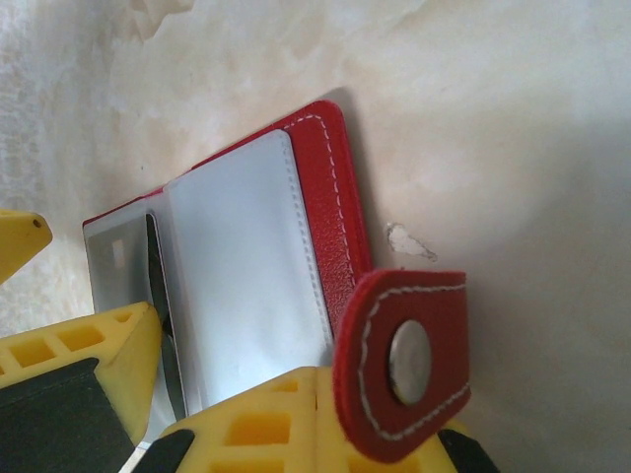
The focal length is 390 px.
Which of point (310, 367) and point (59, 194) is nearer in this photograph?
point (310, 367)

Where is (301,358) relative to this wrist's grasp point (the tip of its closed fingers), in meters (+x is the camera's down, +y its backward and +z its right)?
(-0.006, -0.004, -0.004)

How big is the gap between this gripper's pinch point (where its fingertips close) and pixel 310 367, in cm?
0.8

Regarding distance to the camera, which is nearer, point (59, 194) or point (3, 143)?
point (59, 194)

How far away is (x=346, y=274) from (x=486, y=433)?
4.1 centimetres

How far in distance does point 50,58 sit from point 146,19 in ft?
0.38

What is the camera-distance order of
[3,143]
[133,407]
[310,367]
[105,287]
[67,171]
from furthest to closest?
1. [3,143]
2. [67,171]
3. [105,287]
4. [133,407]
5. [310,367]

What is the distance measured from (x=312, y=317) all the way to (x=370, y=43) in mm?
63

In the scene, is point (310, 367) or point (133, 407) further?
point (133, 407)

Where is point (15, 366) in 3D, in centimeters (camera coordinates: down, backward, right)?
(3.0, -9.1, -7.1)

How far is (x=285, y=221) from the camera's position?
9.5cm

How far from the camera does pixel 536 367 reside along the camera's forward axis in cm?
6.6

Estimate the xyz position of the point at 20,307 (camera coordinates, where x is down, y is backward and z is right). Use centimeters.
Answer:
(5.7, -32.2, -24.8)

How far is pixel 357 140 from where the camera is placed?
8.7cm

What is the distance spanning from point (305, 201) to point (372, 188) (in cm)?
1.6

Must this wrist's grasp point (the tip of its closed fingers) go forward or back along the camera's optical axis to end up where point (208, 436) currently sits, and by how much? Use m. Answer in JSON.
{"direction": "back", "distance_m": 0.031}

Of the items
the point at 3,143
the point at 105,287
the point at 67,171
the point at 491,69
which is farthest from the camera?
the point at 3,143

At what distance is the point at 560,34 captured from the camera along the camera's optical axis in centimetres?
6.0

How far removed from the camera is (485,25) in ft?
0.22

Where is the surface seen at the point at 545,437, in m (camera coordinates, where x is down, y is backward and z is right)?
(0.034, -0.066, 0.040)

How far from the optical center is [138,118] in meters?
0.15

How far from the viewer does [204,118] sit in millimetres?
125

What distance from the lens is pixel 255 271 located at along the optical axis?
10.4cm

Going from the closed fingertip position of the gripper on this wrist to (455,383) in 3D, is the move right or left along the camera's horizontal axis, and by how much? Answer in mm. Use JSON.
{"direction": "right", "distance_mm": 21}

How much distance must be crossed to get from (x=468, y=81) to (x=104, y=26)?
17.0cm

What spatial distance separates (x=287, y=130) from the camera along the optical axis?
9.3 centimetres

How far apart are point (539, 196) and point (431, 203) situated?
19 mm
